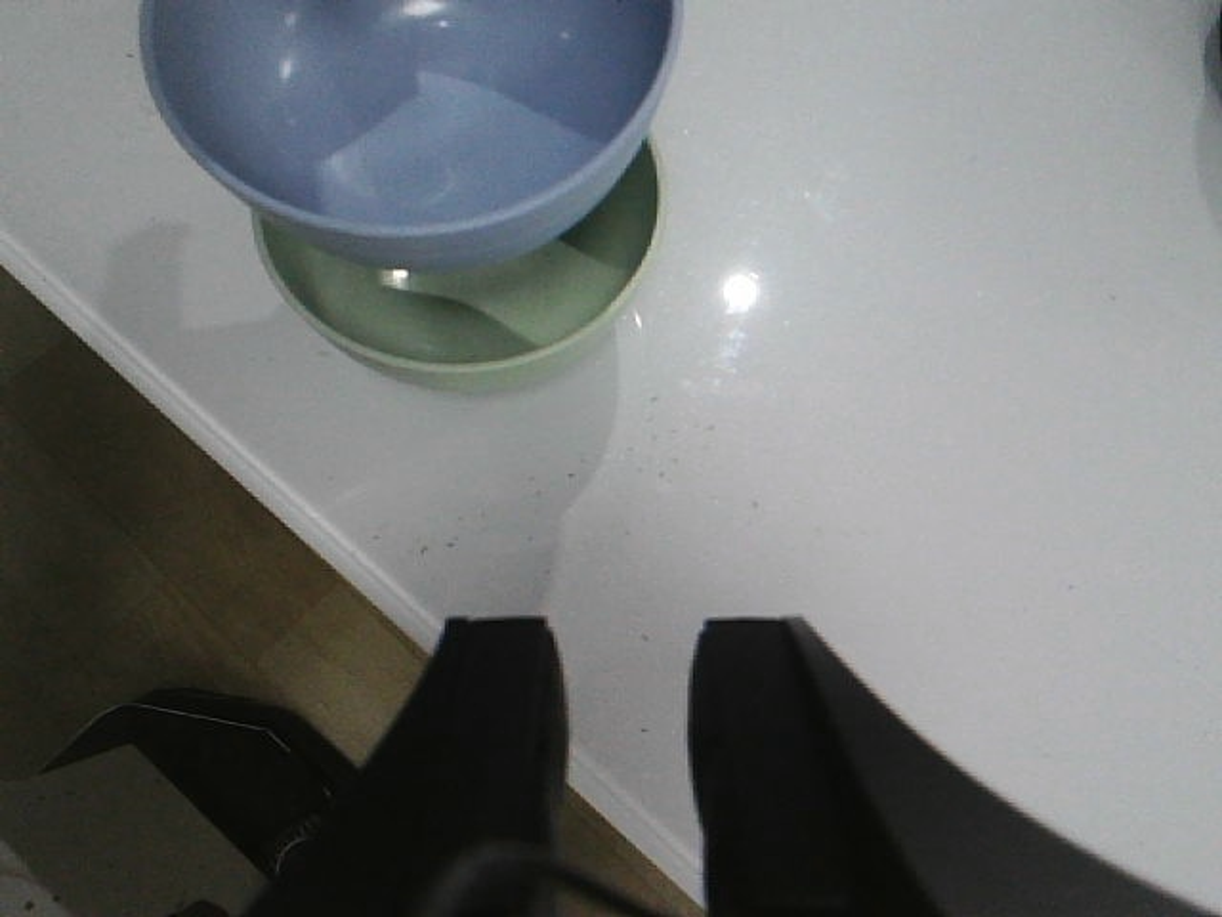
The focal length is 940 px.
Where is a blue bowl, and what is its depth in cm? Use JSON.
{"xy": [426, 134], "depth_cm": 32.0}
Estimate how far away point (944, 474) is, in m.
0.341
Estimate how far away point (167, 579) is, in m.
1.035
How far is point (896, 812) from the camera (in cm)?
7.2
